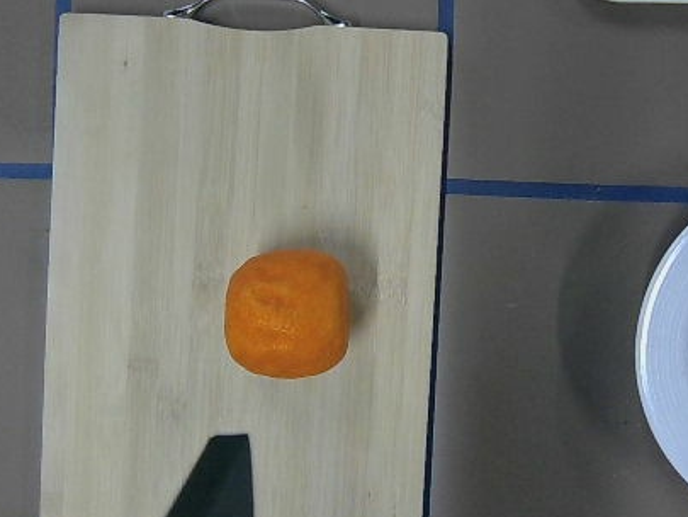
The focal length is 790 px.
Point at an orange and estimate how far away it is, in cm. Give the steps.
Pixel: (286, 300)
Edges: (287, 250), (287, 378)
Size in pixels = 378 - 250 = 128 px
Real size ≈ 7.2 cm
Depth = focal length · real size / size in pixels = 790 · 7.2 / 128 = 44.4 cm
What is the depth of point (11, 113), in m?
0.502
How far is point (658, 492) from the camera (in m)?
0.508
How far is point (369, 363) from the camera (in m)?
0.496
